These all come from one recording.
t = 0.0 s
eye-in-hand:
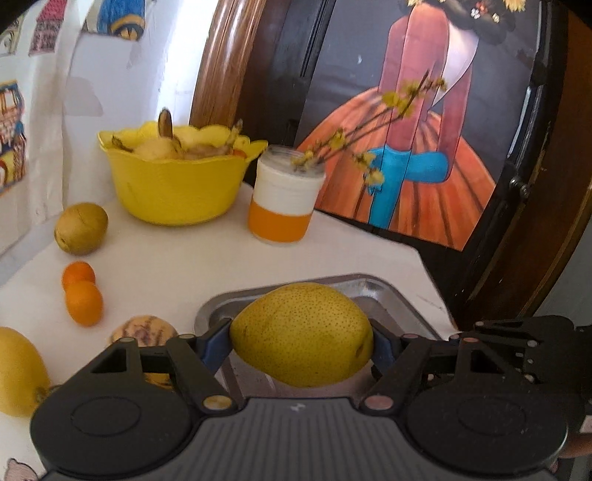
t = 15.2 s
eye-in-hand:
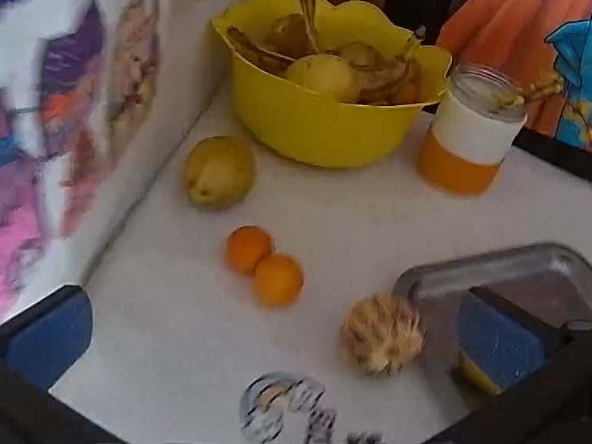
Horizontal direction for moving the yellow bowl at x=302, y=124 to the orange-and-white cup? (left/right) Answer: right
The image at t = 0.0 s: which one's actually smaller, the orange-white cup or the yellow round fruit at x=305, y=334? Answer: yellow round fruit
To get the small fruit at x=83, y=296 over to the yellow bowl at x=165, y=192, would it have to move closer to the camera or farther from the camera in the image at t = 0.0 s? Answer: farther
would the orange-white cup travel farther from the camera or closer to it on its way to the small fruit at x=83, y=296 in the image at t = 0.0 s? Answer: closer
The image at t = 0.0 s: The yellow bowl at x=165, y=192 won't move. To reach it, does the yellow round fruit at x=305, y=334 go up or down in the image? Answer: up
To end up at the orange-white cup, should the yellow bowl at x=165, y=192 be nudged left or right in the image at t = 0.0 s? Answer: right
